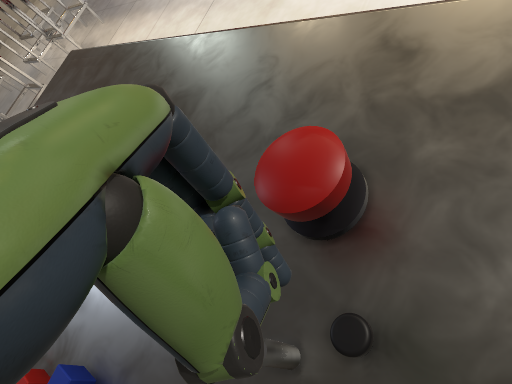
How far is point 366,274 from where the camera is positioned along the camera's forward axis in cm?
30.8

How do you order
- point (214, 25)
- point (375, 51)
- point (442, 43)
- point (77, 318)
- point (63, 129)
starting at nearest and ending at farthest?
1. point (63, 129)
2. point (442, 43)
3. point (375, 51)
4. point (77, 318)
5. point (214, 25)

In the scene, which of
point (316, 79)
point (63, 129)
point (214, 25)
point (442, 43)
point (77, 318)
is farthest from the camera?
point (214, 25)

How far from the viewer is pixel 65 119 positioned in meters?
0.08

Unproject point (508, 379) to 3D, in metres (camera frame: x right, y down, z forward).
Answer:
(0.165, 0.122, 0.232)

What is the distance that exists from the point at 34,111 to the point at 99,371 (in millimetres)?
429

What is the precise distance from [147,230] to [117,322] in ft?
1.37

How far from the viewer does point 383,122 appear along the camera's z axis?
1.204ft

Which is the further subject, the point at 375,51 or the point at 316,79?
the point at 316,79

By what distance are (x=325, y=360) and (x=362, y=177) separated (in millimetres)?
167

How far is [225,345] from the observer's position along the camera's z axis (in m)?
0.10

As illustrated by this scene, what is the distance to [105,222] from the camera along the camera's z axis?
0.07 m

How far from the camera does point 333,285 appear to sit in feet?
1.05

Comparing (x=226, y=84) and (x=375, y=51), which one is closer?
(x=375, y=51)

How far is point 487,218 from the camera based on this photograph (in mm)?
279

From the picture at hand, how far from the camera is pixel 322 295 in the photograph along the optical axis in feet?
1.05

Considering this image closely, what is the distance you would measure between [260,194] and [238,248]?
0.18 meters

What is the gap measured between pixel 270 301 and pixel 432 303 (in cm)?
19.0

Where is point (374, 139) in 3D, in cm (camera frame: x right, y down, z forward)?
(12.1, -5.4, 36.4)

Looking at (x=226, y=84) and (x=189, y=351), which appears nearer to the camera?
(x=189, y=351)

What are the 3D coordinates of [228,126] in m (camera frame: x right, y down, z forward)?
(-0.038, -0.091, 0.495)

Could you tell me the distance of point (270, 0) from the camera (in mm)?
2086

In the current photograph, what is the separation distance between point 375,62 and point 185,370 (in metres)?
0.40
